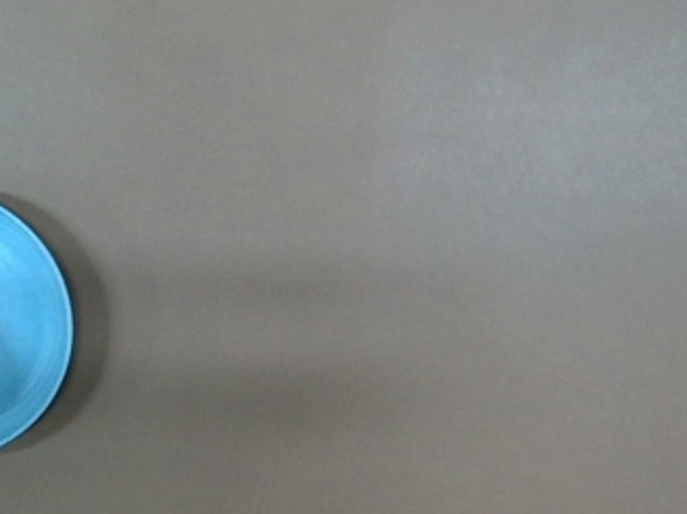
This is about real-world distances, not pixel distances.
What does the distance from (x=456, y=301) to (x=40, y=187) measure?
1.030ft

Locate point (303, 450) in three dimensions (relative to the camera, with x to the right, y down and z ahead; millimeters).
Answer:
(-28, 144, 615)

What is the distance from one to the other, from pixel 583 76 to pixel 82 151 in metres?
0.367

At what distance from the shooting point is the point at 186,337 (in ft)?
2.030

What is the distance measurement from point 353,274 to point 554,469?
0.209 metres

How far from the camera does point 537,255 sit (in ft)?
1.906

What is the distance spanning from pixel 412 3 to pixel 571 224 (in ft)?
0.645

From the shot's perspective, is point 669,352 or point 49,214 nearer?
point 669,352

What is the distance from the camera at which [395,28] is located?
1.903 feet

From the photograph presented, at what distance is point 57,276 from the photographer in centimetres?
61.0

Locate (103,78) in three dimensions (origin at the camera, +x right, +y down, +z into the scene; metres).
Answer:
(-0.170, -0.129, 0.610)

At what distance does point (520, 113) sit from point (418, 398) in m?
0.222

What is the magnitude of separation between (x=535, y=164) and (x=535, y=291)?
9.3 cm

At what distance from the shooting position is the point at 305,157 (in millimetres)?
596

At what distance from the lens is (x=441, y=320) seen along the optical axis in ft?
1.948

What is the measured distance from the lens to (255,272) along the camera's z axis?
1.995 feet

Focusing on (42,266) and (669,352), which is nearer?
(669,352)

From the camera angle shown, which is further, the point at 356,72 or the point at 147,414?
the point at 147,414

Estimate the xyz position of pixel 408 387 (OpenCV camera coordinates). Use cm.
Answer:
(4.9, 9.7, 60.1)

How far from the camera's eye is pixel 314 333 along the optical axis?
60.7 cm

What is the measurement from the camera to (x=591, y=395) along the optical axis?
58.4 cm
